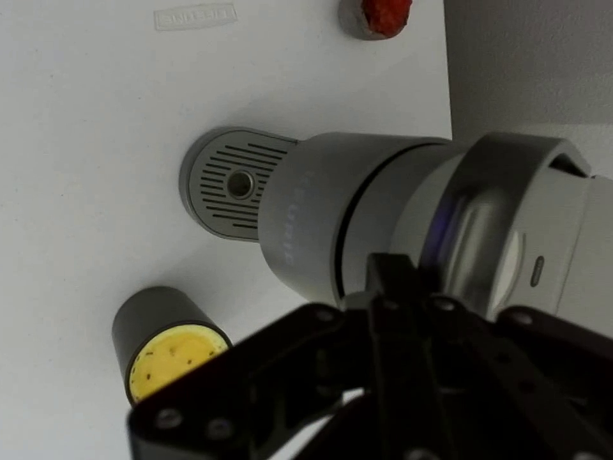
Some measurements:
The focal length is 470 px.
From the lens, the spot at pixel (553,96) is about 27.6 in away.
In this image, the depth of the spot at pixel (518,103) is roughly 29.4 in.
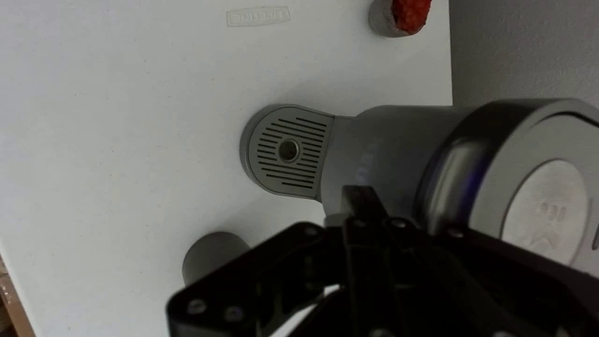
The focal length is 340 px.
From the lens, the spot at pixel (103,214) is about 14.2 in away.
In this image, the depth of the lid at (491,187) is roughly 5.9 in.
